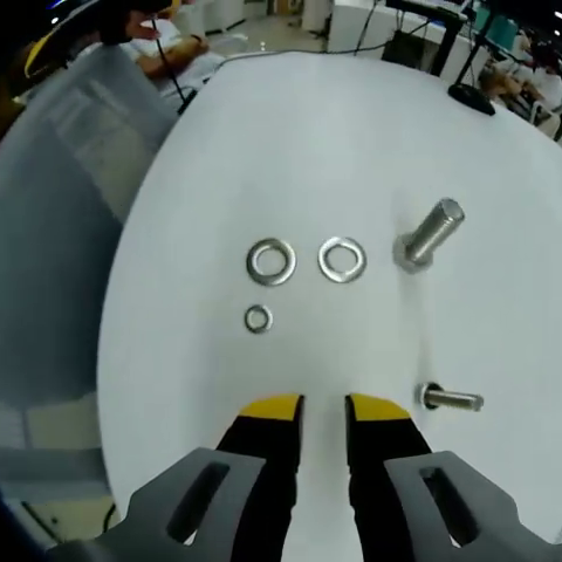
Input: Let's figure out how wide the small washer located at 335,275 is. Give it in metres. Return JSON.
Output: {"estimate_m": 0.035}
